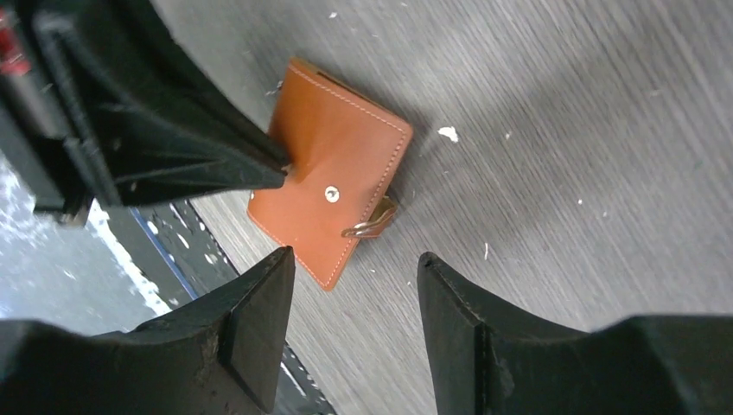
Operator: How far is the brown leather cover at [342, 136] from the end of the gripper fingers, in inches? Tell me briefly.
Robot: 2.7 inches, roughly.
Operator: how far from the metal snap stud at [332, 192] are the gripper tips right now
Answer in inches. Answer in a sentence.
Robot: The metal snap stud at [332, 192] is 2.4 inches away.
